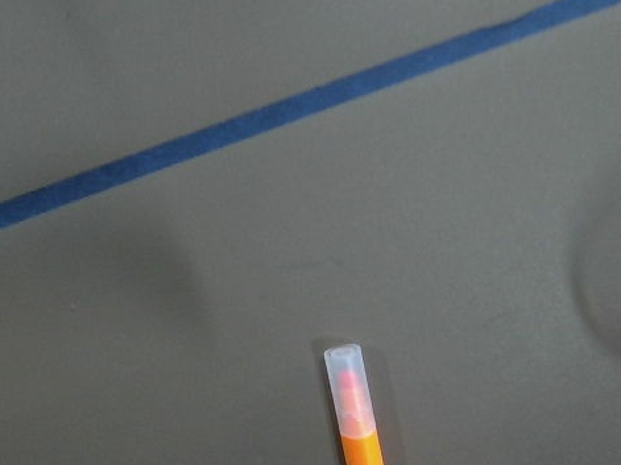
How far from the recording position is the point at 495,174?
262 millimetres

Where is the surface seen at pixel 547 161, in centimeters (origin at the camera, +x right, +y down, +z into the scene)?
(10.0, -3.0, 26.3)

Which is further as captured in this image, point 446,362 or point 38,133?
point 446,362

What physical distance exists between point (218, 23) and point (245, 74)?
0.023 m

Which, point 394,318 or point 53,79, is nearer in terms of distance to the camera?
point 53,79

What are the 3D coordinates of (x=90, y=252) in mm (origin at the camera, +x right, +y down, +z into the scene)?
(-91, 8, 249)

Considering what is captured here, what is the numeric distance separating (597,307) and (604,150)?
6.8 centimetres

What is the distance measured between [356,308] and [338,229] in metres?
0.035

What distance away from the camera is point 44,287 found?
0.249 meters

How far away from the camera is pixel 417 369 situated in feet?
0.879

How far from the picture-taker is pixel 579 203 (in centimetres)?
26.6

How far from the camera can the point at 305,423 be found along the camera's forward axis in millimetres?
266

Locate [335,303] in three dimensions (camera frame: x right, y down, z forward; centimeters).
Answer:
(1.1, 3.0, 26.2)

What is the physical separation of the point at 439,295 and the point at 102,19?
180 millimetres

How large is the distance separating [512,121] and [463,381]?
0.113 meters

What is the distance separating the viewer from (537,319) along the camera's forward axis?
0.270m

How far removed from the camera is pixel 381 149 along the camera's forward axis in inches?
10.09

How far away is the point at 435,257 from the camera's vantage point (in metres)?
0.263

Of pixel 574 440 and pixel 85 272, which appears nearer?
pixel 85 272

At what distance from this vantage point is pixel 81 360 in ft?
0.833

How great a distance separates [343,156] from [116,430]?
15.1 cm
